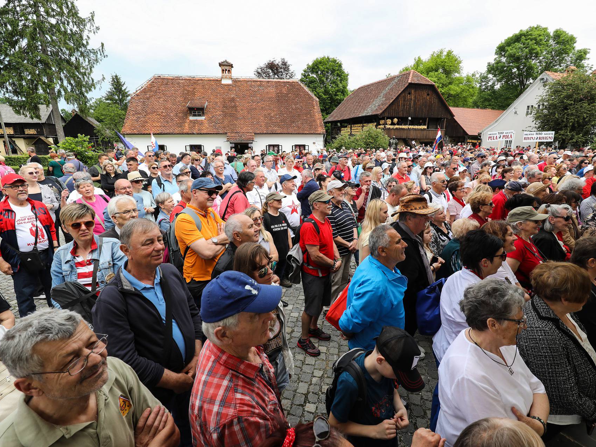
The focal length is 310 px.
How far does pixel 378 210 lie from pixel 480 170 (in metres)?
6.43

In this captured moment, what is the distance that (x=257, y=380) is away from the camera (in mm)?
1679

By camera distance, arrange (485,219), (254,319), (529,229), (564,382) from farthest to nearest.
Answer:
(485,219) → (529,229) → (564,382) → (254,319)

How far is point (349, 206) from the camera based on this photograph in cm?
539

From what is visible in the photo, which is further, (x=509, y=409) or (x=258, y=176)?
(x=258, y=176)

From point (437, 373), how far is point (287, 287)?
3.25 metres

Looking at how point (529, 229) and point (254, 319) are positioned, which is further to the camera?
point (529, 229)

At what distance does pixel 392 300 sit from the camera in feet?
8.63

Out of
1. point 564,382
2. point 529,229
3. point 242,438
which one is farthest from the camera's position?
point 529,229

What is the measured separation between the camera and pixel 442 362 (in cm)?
213

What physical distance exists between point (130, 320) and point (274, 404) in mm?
1245

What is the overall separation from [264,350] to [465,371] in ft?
5.04

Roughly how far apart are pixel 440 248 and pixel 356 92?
42.6 m

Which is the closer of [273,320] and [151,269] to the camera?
[273,320]

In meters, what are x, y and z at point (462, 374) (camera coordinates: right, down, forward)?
(1.04, 0.95, 1.91)

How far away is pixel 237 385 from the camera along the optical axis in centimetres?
155

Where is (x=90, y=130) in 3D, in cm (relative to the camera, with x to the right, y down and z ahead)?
(-3474, -1563, 5306)

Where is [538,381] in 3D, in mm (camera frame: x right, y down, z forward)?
(1739, 1145, 2178)

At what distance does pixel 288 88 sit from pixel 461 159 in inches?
813

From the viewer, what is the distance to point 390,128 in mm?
34235

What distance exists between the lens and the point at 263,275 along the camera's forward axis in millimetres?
2826

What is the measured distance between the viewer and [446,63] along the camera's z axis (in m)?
52.7

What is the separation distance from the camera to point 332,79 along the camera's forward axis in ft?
162
